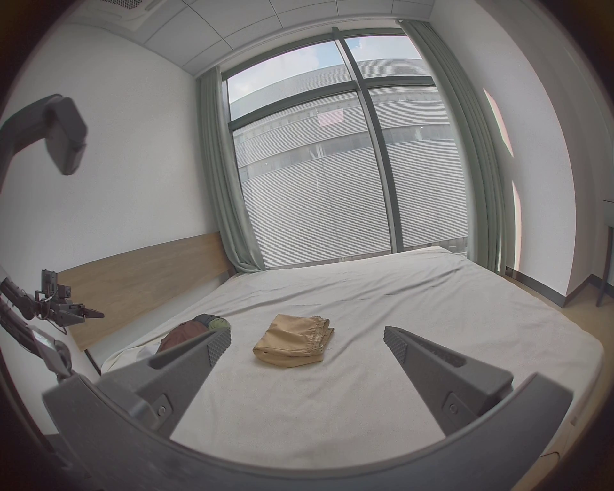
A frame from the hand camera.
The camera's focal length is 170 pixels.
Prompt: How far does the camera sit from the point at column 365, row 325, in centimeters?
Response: 56 centimeters.

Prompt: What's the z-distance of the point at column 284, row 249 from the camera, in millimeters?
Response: 1669 millimeters.

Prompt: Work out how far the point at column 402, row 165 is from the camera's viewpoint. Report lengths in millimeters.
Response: 1208 millimeters.

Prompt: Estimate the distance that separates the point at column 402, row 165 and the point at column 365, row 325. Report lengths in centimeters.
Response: 132 centimeters.

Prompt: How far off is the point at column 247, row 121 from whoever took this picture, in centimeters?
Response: 146 centimeters.

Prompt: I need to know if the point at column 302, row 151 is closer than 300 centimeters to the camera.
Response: Yes.

